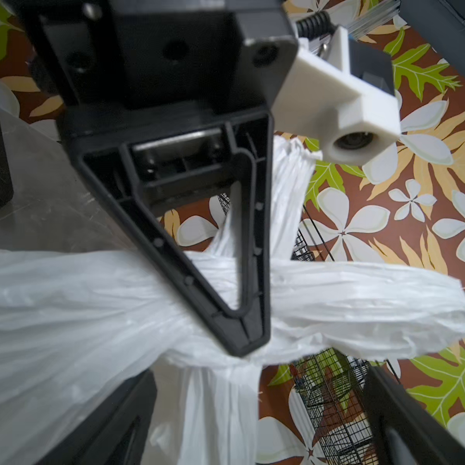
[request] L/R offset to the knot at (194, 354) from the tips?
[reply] Left by 0.9 inches.
